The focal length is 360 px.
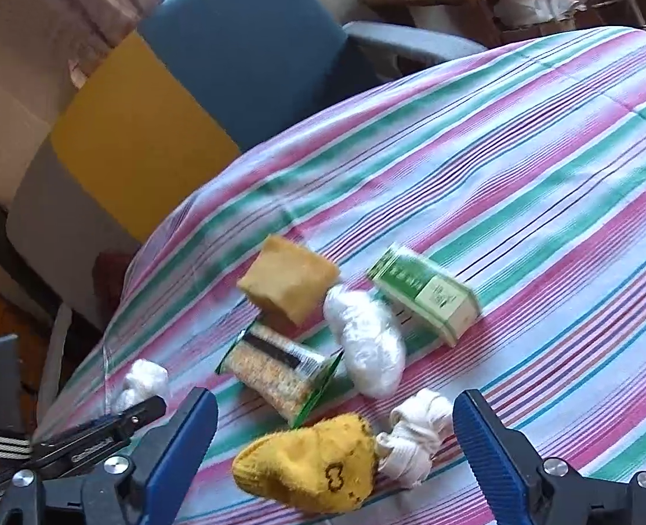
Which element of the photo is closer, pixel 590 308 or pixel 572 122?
pixel 590 308

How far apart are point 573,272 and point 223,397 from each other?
0.28 meters

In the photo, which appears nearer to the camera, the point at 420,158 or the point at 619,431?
the point at 619,431

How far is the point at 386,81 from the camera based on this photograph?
821 mm

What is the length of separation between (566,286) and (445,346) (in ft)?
0.28

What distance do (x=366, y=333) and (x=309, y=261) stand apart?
95 millimetres

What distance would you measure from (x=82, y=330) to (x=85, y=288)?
17.9 centimetres

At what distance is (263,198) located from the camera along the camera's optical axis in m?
0.36

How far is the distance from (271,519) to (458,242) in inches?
9.17

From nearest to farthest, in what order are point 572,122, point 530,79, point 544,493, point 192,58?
point 544,493, point 572,122, point 530,79, point 192,58

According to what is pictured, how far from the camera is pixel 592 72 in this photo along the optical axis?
0.826 ft

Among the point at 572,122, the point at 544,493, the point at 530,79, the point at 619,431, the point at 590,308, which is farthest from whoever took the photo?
the point at 530,79

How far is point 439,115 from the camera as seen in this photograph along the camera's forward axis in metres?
0.33

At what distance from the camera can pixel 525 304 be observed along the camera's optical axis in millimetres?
188

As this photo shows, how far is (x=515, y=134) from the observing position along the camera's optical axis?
26.5 centimetres

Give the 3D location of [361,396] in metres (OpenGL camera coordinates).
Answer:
(0.024, -0.085, -0.215)

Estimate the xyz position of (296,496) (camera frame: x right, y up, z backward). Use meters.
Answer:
(-0.014, -0.112, -0.145)

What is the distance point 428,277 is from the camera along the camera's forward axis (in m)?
0.21

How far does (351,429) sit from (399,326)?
0.07 meters

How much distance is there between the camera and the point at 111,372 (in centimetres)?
41.3

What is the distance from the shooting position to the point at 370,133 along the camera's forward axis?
1.168 feet

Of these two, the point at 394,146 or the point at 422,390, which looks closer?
the point at 422,390

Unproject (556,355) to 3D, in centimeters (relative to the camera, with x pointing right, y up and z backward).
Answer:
(12.8, -4.8, -16.1)
